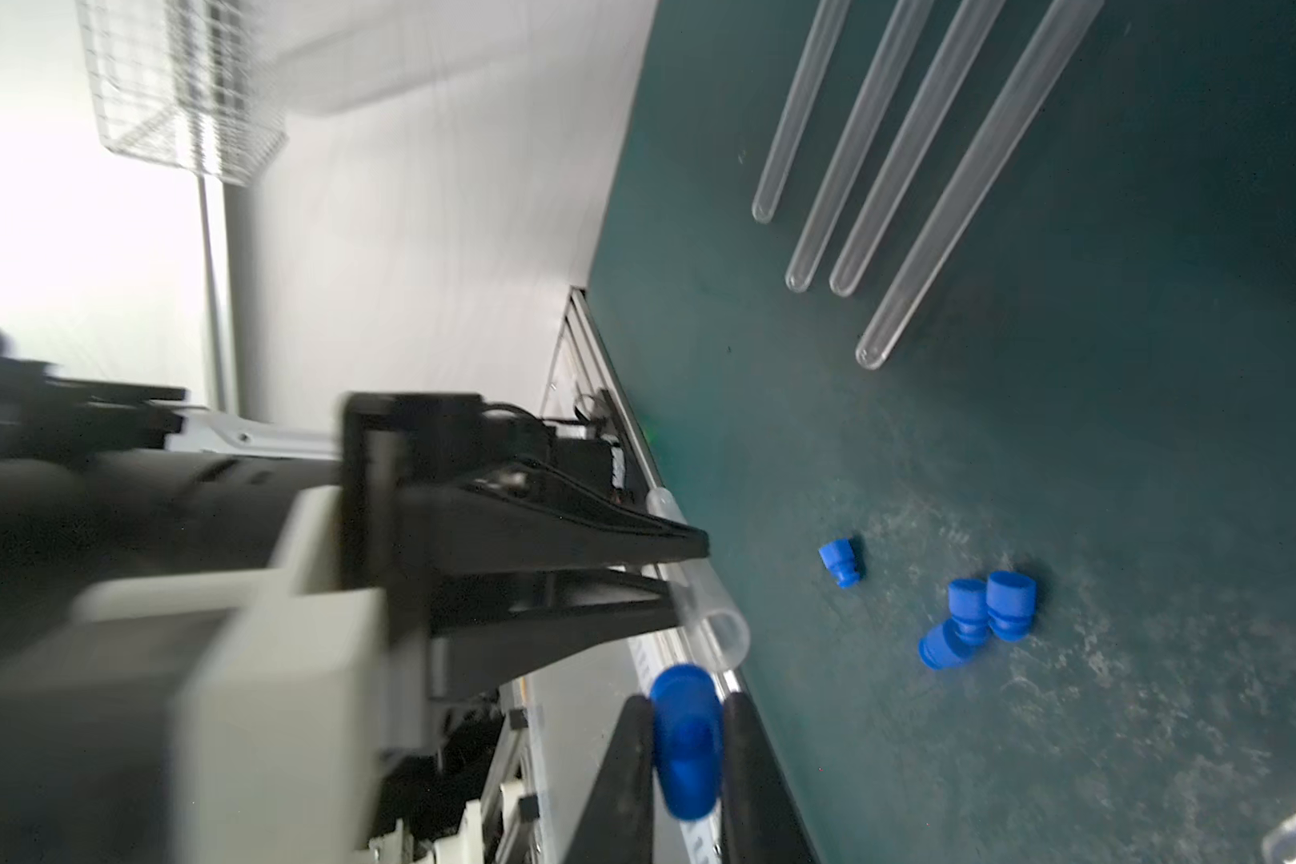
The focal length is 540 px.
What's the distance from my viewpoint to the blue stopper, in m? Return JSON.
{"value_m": 0.084}
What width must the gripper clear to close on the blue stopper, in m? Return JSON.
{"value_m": 0.011}
